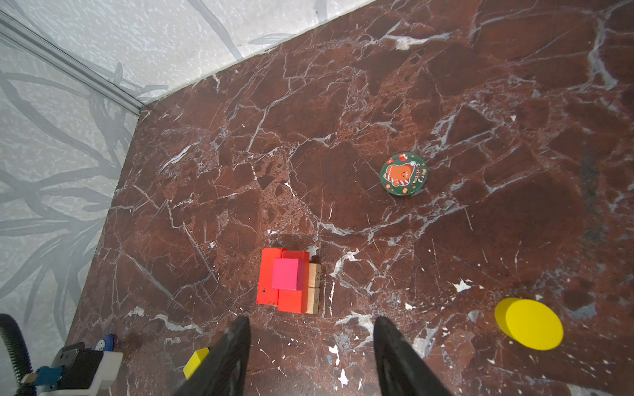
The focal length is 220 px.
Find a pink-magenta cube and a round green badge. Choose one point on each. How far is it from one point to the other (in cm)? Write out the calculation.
Pink-magenta cube: at (287, 268), depth: about 23.7 cm
Round green badge: at (404, 171), depth: about 25.0 cm
Difference across the image: about 16.2 cm
Depth difference = 25.0 - 23.7 = 1.3 cm
Distance = sqrt(difference across the image^2 + depth difference^2) = sqrt(16.2^2 + 1.3^2) = 16.3 cm
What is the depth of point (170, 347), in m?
0.333
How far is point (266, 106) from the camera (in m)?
0.396
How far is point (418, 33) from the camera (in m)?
0.302
